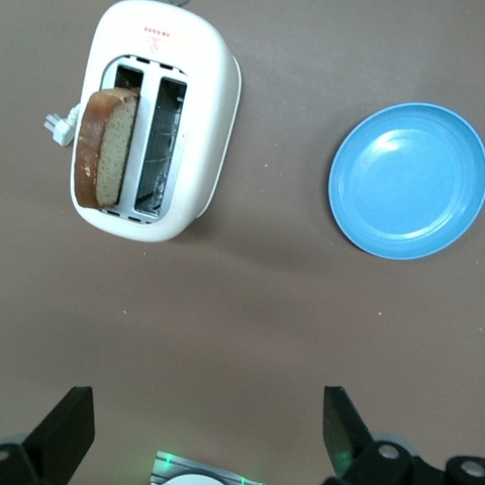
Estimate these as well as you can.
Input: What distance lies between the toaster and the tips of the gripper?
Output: 29.2 centimetres
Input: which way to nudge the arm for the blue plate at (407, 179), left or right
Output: right
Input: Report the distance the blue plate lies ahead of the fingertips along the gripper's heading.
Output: 35.5 centimetres
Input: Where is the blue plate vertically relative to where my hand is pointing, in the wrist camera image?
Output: up by 11.9 centimetres
